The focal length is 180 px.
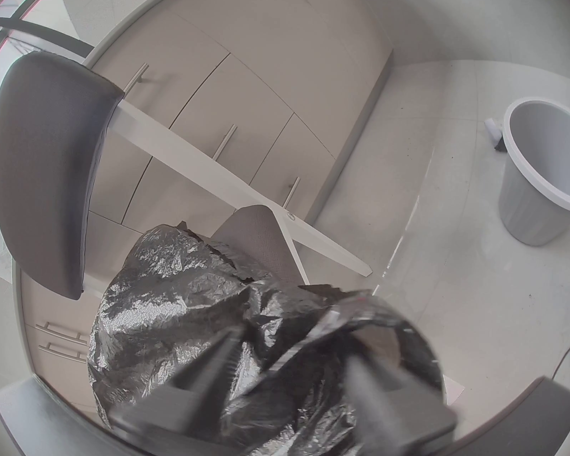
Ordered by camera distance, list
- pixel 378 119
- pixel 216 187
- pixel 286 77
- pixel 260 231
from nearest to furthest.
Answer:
pixel 260 231, pixel 216 187, pixel 286 77, pixel 378 119

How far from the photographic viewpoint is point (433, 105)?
20.30 inches

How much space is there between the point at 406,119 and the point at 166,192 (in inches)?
33.28

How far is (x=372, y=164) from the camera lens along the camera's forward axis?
0.62 meters

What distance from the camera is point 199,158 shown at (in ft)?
0.59

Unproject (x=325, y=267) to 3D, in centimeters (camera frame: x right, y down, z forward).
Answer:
(13.5, 13.0, 59.8)

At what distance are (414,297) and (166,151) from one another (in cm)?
54.9

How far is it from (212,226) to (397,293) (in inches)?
19.44

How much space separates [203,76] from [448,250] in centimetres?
69.3

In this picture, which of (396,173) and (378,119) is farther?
(378,119)

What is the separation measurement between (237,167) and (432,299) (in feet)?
1.85

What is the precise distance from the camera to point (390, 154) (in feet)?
1.93

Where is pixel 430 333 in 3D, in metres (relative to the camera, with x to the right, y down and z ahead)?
(0.338, 0.240, 0.318)

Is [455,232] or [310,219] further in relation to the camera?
[310,219]

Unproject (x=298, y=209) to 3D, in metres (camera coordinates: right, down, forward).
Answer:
(0.042, -0.056, 0.568)

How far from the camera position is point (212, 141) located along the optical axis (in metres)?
0.37

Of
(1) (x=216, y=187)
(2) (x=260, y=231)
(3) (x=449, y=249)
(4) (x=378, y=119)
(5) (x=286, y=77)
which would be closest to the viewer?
(2) (x=260, y=231)

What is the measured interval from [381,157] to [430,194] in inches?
9.59

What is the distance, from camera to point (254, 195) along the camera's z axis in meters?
0.22

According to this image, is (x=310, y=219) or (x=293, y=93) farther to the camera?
(x=310, y=219)

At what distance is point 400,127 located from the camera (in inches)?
23.42

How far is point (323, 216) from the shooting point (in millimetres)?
696

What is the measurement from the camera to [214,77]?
321 mm
